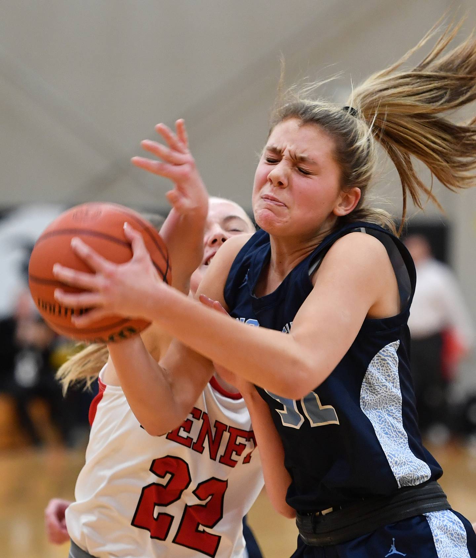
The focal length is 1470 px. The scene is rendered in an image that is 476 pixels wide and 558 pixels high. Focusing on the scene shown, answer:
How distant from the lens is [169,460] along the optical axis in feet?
16.2

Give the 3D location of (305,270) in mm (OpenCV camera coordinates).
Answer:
(186, -24, 4027)

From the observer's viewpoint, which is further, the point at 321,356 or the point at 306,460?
the point at 306,460

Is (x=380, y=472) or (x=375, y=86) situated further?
(x=375, y=86)

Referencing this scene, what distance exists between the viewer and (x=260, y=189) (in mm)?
4211

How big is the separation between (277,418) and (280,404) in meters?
0.14

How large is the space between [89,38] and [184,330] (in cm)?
1770

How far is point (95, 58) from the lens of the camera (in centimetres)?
2062

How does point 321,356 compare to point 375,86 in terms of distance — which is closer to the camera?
point 321,356

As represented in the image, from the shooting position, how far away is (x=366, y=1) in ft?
70.9

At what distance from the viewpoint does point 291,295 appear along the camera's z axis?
13.4 ft

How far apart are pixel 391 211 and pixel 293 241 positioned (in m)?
13.9

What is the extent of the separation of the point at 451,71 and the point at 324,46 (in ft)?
54.6

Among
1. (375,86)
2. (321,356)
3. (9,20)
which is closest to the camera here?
(321,356)

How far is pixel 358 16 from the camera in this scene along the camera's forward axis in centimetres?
2167

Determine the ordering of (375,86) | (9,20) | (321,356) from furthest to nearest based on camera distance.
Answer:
1. (9,20)
2. (375,86)
3. (321,356)

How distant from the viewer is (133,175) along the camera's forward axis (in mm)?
20562

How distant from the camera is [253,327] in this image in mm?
3344

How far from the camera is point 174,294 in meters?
3.27

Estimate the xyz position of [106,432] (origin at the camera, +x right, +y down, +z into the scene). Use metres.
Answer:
(-0.46, 0.54, 5.18)

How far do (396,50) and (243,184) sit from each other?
299 cm

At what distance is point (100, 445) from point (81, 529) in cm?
33

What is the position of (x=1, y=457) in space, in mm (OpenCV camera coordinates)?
(-2693, 2039, 16766)
